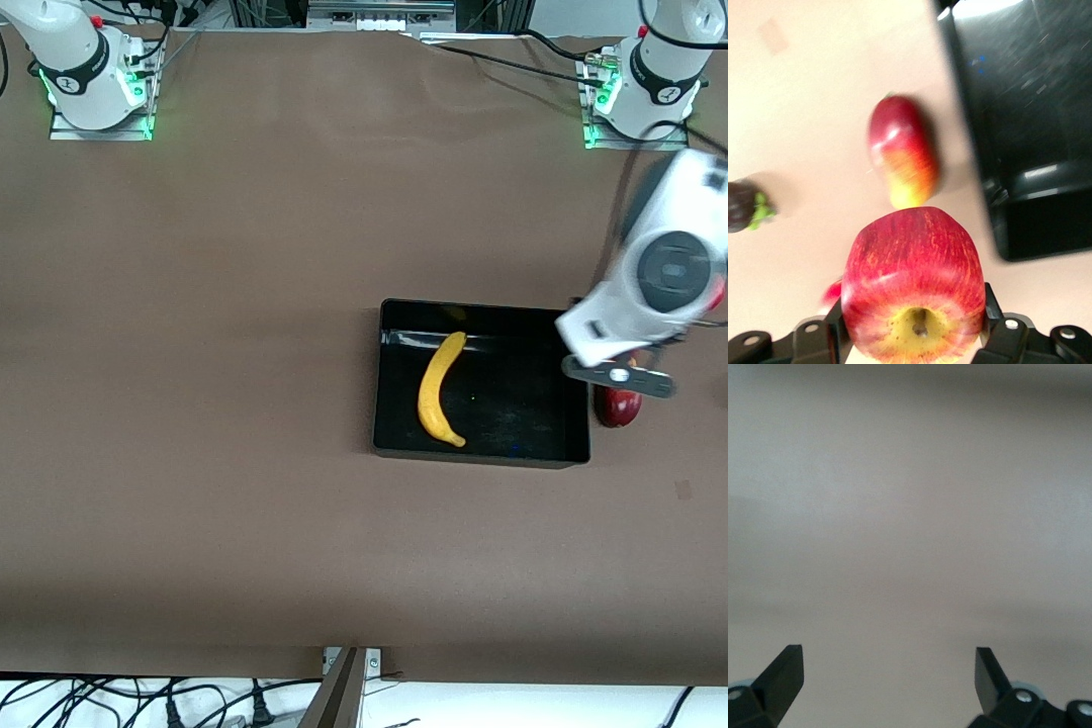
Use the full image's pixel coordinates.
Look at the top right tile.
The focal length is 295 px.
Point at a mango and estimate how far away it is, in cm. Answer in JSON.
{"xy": [903, 159], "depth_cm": 28.1}
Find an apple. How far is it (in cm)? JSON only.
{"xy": [913, 285], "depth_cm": 11.2}
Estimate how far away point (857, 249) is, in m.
0.13
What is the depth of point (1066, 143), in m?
0.31
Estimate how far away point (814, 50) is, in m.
0.30
